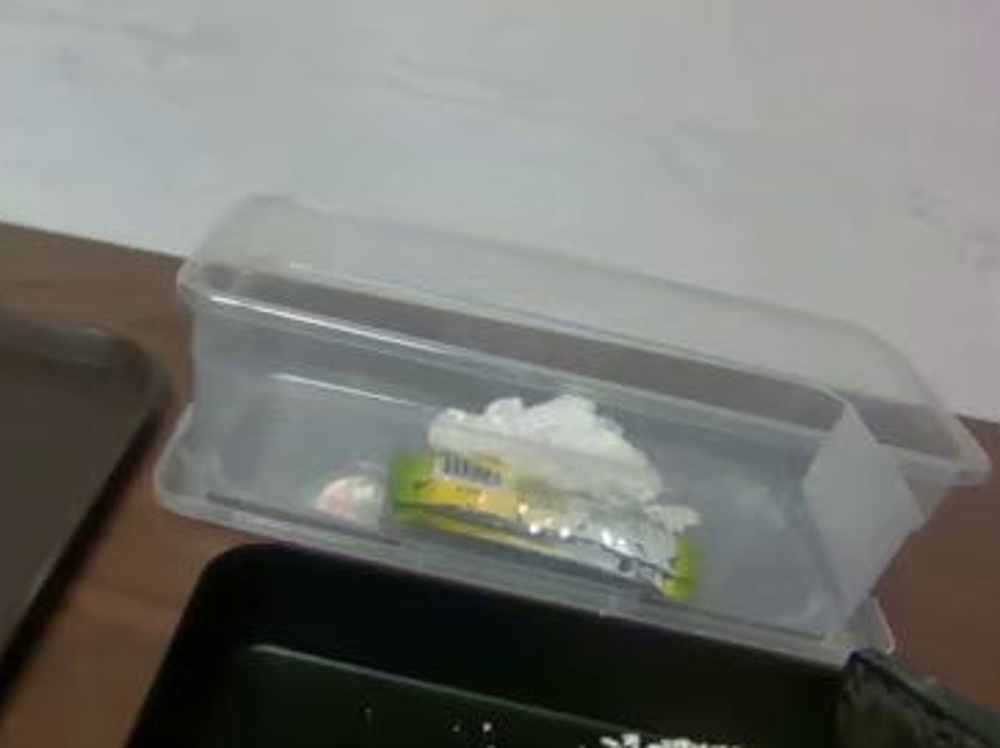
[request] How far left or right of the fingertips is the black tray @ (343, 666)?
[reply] 1 centimetre to the left.
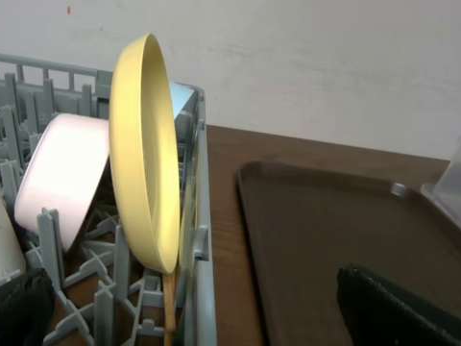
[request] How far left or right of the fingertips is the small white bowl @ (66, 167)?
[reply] 9 centimetres to the left.
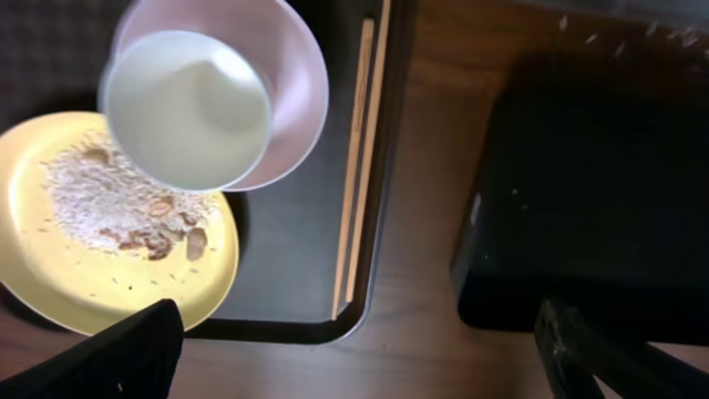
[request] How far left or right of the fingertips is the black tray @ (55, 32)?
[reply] 19 centimetres to the left.
